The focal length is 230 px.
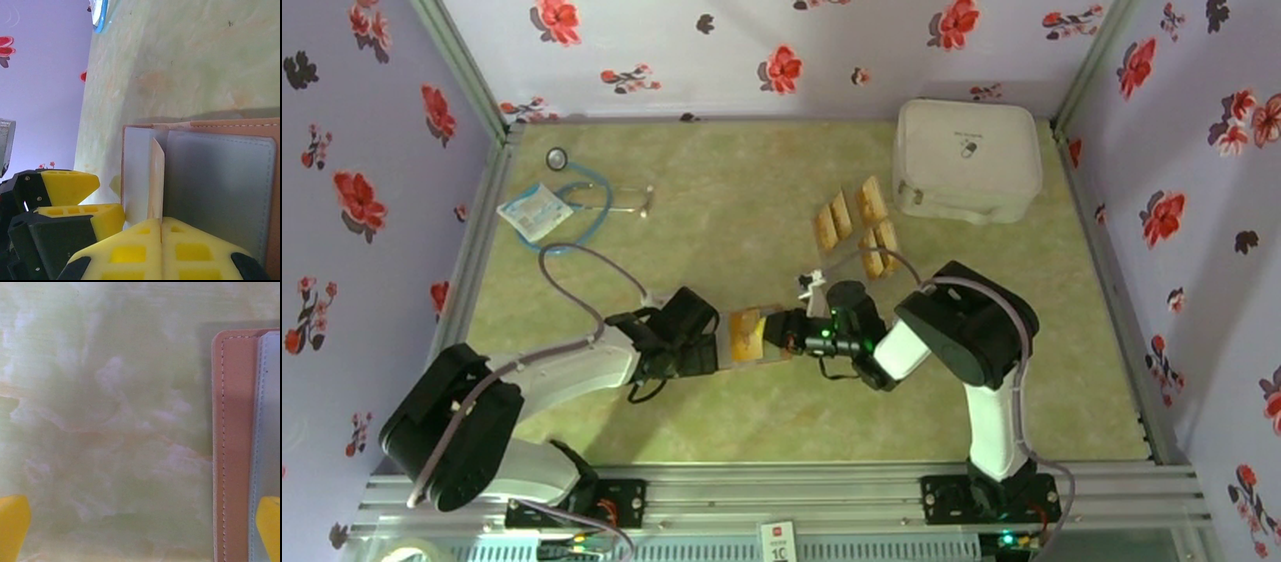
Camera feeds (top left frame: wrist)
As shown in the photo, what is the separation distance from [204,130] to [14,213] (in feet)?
0.600

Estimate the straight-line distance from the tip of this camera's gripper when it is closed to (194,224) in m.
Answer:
0.021

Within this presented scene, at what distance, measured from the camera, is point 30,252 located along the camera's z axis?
0.462 feet

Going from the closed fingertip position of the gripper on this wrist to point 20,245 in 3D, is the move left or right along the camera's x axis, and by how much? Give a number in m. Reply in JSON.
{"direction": "left", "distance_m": 0.080}

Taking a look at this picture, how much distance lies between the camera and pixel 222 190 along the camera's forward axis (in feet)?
0.290

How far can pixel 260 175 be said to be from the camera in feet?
0.237

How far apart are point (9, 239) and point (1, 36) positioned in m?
0.530

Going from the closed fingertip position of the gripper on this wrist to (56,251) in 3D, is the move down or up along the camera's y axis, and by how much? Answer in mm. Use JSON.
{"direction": "down", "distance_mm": 32}

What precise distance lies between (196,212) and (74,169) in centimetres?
49.1

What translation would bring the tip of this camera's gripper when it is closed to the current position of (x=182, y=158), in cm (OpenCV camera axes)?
(1.4, -2.7, 2.5)

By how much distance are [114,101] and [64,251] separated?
6.97 inches

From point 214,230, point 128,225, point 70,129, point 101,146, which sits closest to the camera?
point 214,230

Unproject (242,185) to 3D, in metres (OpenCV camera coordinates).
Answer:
(0.037, 0.016, 0.079)

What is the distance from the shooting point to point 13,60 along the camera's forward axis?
0.555 m

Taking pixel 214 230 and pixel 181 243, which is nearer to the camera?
pixel 181 243

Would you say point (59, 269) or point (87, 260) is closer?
point (87, 260)

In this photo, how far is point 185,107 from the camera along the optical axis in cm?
12.8

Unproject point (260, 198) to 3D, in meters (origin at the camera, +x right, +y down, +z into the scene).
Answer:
(0.040, 0.019, 0.072)

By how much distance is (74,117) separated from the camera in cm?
63.0

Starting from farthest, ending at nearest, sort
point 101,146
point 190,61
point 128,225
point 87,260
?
point 101,146 → point 128,225 → point 190,61 → point 87,260

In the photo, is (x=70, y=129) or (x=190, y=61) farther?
(x=70, y=129)

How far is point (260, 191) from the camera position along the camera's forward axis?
0.236 ft

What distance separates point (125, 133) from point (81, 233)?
8.0 cm

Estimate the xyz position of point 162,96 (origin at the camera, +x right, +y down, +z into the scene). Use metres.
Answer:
(0.016, -0.030, 0.157)

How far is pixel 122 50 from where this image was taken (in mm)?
270

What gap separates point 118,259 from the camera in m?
0.073
